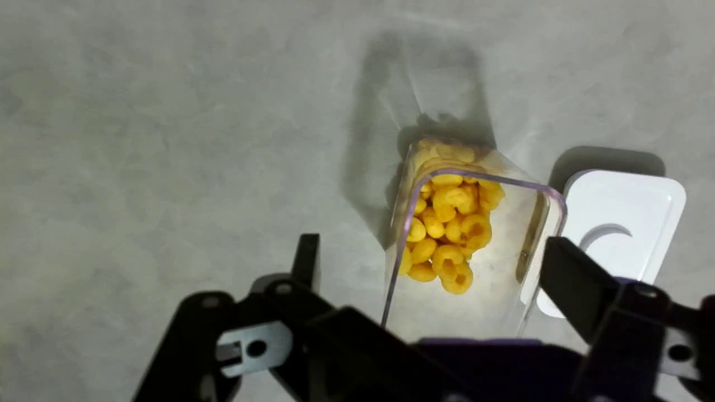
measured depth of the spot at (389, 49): 0.390 metres
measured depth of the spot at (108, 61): 0.417 metres
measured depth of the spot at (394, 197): 0.440 metres
